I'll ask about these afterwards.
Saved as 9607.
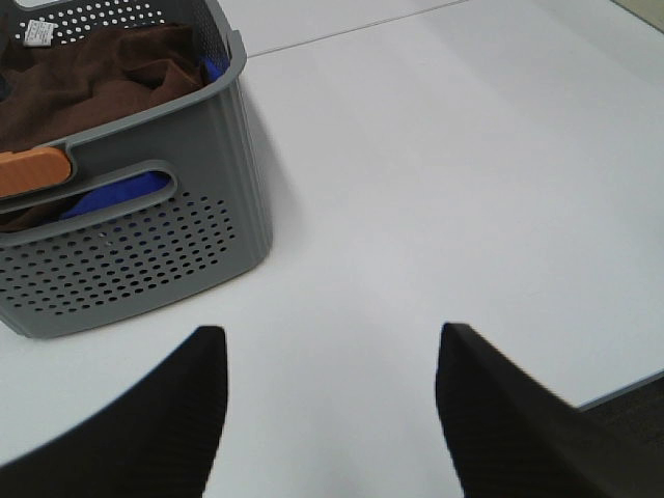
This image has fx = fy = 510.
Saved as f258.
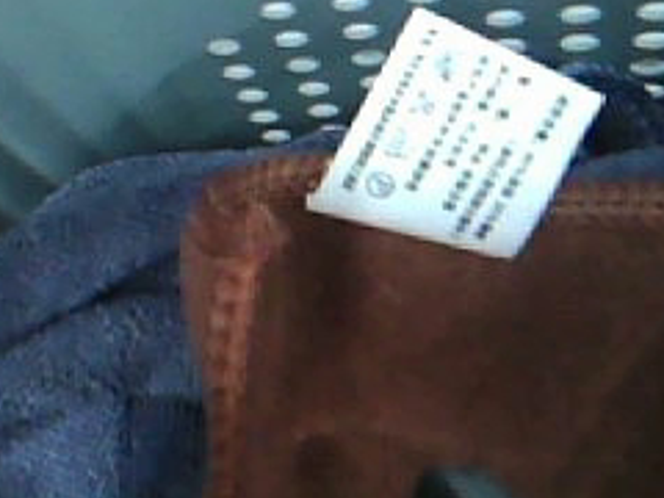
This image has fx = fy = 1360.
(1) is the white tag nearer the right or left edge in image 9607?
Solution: left
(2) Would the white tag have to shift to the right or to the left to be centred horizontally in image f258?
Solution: left
